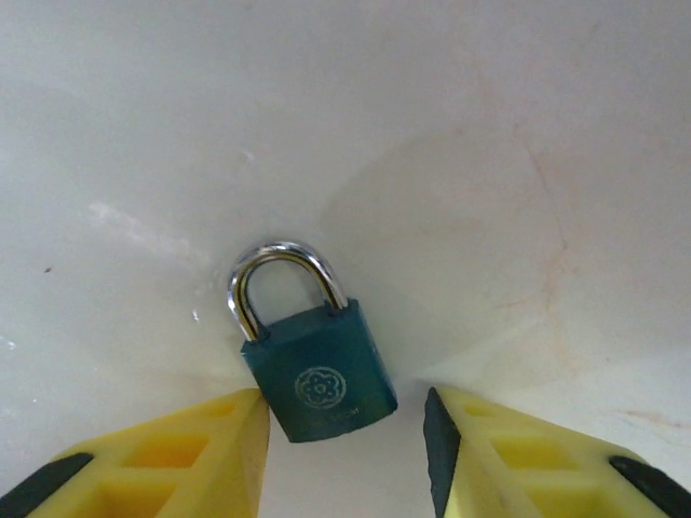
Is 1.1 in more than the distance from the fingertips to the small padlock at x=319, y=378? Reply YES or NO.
YES
